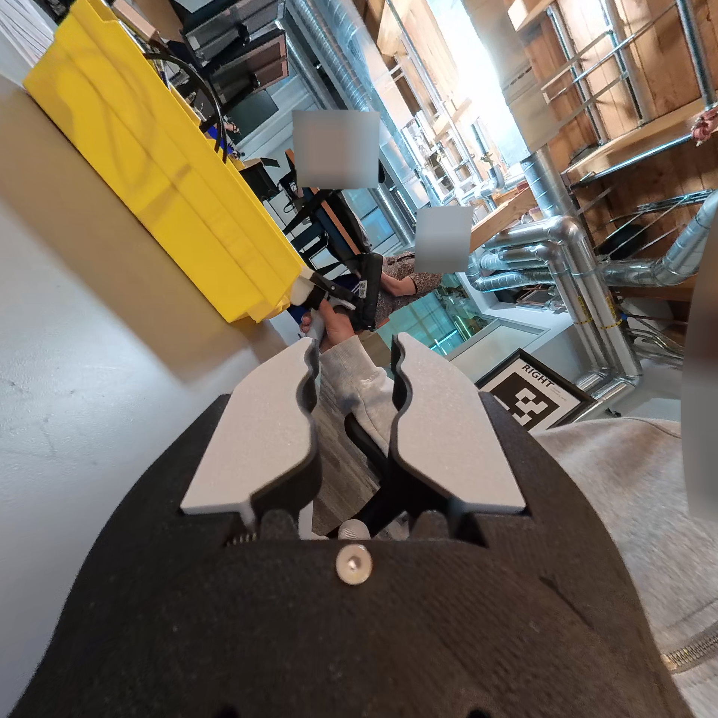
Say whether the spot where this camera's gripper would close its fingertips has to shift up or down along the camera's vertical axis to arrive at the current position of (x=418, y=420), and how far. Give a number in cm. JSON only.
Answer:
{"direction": "down", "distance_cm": 2.6}

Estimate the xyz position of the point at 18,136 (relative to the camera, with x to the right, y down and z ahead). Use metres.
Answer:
(-0.245, -0.160, 0.216)

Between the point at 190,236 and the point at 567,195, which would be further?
the point at 567,195

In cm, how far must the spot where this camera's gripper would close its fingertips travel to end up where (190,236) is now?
27.4

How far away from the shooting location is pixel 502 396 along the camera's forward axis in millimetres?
880

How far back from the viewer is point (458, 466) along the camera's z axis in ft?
0.23

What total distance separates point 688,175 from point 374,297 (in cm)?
324.4

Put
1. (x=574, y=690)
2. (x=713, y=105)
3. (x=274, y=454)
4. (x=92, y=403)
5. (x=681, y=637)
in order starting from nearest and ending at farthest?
(x=574, y=690)
(x=274, y=454)
(x=92, y=403)
(x=681, y=637)
(x=713, y=105)

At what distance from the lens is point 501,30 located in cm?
205.1

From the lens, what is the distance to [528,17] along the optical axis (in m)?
2.18

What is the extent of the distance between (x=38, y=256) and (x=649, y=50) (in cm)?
347.3

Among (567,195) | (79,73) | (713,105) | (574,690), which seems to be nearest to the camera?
(574,690)

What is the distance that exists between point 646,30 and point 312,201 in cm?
253.0

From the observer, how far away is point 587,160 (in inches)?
94.36

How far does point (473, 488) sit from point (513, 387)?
921 mm

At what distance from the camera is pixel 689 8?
137.4cm

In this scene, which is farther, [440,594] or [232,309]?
[232,309]

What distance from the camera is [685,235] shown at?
70.76 inches

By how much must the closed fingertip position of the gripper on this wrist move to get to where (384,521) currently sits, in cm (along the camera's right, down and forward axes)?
(4.3, 27.3, 34.6)

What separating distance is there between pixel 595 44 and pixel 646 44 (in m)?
0.30

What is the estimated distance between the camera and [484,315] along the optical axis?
14.786 feet

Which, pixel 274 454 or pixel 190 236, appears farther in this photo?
pixel 190 236

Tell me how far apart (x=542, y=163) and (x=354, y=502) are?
2.99m

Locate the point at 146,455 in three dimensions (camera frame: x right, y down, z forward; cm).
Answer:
(-10.1, 4.6, 14.4)

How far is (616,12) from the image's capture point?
2.02 meters

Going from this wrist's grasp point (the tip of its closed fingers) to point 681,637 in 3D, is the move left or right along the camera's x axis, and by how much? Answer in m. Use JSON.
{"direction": "right", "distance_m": 0.209}

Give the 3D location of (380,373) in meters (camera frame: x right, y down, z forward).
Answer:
(0.034, 0.022, 0.480)
